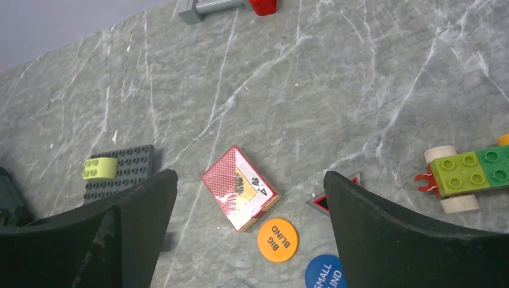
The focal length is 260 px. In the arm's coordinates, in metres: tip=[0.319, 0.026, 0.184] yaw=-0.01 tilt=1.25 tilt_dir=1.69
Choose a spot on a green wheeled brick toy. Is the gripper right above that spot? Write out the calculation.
Green wheeled brick toy: at (462, 174)
Where the gripper would land: (311, 207)
Error right in the picture ≈ 0.140 m
Error up in the picture ≈ 0.017 m
Picture right, in the arm's axes = (cos(yaw), sin(yaw)) = (cos(-0.01), sin(-0.01)) = (1.000, -0.010)
Picture up, in the arm's axes = (-sin(yaw), cos(yaw)) = (0.010, 1.000)
Move = error right × picture right + error up × picture up = 0.140 × (1.000, -0.010) + 0.017 × (0.010, 1.000) = (0.140, 0.016) m
New position = tip + move = (0.319, 0.026) + (0.140, 0.016) = (0.459, 0.042) m
Length of the move = √(0.140² + 0.016²) = 0.141 m
Lined up (within 0.02 m)? 0.141 ≥ 0.02, so no
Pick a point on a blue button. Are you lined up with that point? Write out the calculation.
Blue button: at (325, 273)
Where the gripper would land: (311, 207)
Error right in the picture ≈ 0.010 m
Error up in the picture ≈ -0.068 m
Picture right, in the arm's axes = (cos(yaw), sin(yaw)) = (cos(-0.01), sin(-0.01)) = (1.000, -0.010)
Picture up, in the arm's axes = (-sin(yaw), cos(yaw)) = (0.010, 1.000)
Move = error right × picture right + error up × picture up = 0.010 × (1.000, -0.010) + (-0.068) × (0.010, 1.000) = (0.009, -0.068) m
New position = tip + move = (0.319, 0.026) + (0.009, -0.068) = (0.328, -0.042) m
Length of the move = √(0.009² + (-0.068)²) = 0.069 m
Lined up (within 0.02 m)? 0.069 ≥ 0.02, so no
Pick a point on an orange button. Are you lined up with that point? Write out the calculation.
Orange button: at (278, 239)
Where the gripper would land: (311, 207)
Error right in the picture ≈ -0.041 m
Error up in the picture ≈ -0.034 m
Picture right, in the arm's axes = (cos(yaw), sin(yaw)) = (cos(-0.01), sin(-0.01)) = (1.000, -0.010)
Picture up, in the arm's axes = (-sin(yaw), cos(yaw)) = (0.010, 1.000)
Move = error right × picture right + error up × picture up = -0.041 × (1.000, -0.010) + (-0.034) × (0.010, 1.000) = (-0.041, -0.034) m
New position = tip + move = (0.319, 0.026) + (-0.041, -0.034) = (0.278, -0.008) m
Length of the move = √((-0.041)² + (-0.034)²) = 0.053 m
Lined up (within 0.02 m)? 0.053 ≥ 0.02, so no
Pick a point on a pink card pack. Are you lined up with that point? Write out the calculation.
Pink card pack: at (240, 188)
Where the gripper would land: (311, 207)
Error right in the picture ≈ -0.082 m
Error up in the picture ≈ 0.025 m
Picture right, in the arm's axes = (cos(yaw), sin(yaw)) = (cos(-0.01), sin(-0.01)) = (1.000, -0.010)
Picture up, in the arm's axes = (-sin(yaw), cos(yaw)) = (0.010, 1.000)
Move = error right × picture right + error up × picture up = -0.082 × (1.000, -0.010) + 0.025 × (0.010, 1.000) = (-0.082, 0.026) m
New position = tip + move = (0.319, 0.026) + (-0.082, 0.026) = (0.237, 0.052) m
Length of the move = √((-0.082)² + 0.026²) = 0.086 m
Lined up (within 0.02 m)? 0.086 ≥ 0.02, so no
